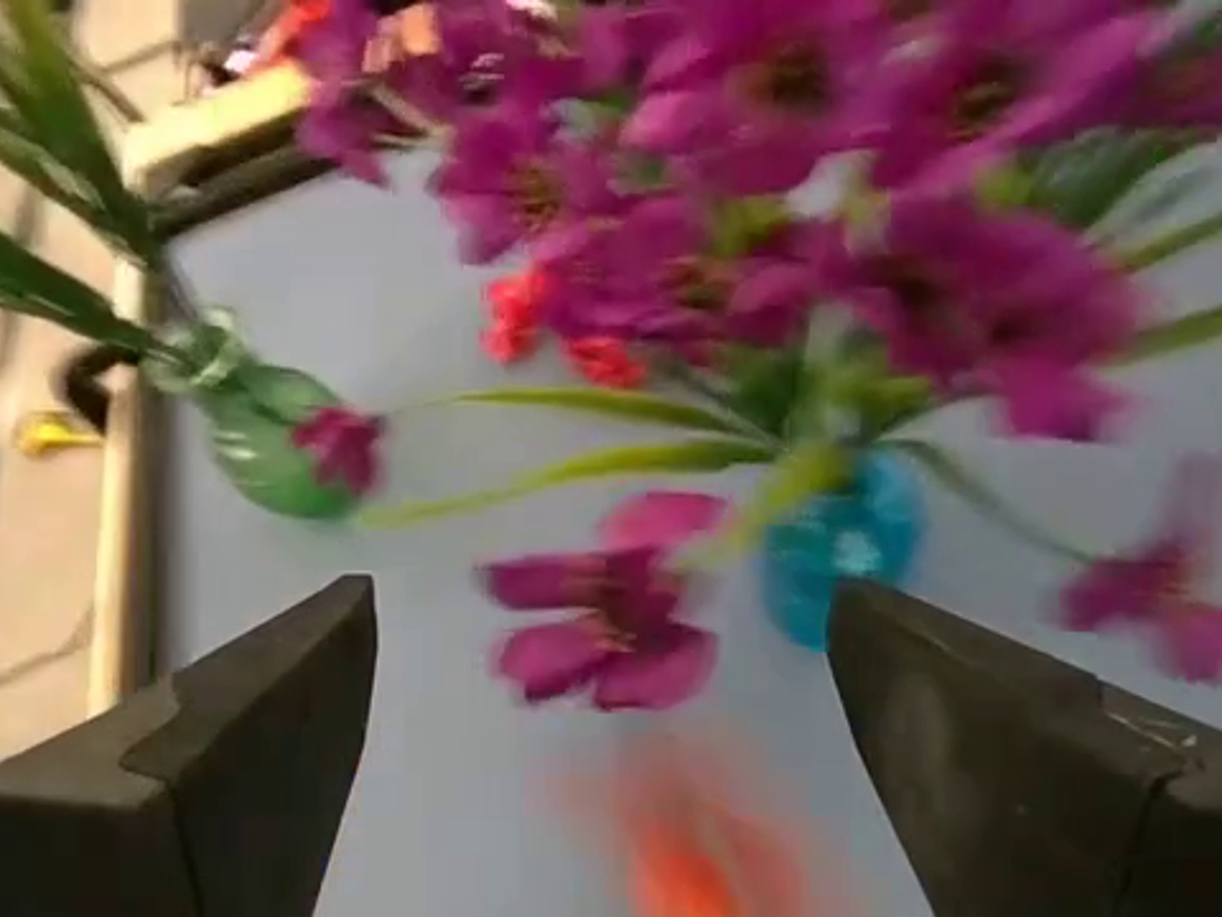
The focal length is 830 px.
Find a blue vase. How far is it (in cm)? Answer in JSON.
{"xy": [849, 536], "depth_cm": 31.9}
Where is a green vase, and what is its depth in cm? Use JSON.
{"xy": [255, 398], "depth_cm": 41.1}
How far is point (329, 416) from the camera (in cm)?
44.2
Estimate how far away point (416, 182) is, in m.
0.609
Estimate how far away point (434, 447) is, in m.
0.487
